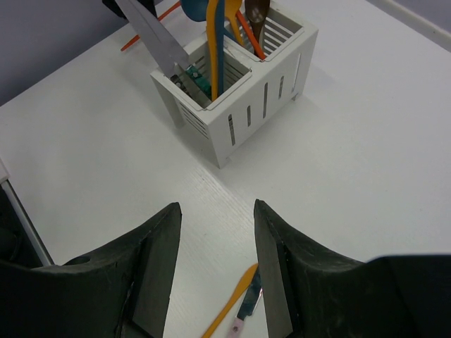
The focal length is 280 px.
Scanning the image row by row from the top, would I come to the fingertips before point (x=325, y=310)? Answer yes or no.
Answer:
Yes.
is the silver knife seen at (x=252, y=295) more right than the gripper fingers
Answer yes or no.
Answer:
Yes.
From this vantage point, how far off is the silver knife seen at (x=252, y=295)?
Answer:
Close to 13.9 in.
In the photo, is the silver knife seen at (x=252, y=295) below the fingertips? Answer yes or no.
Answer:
Yes.
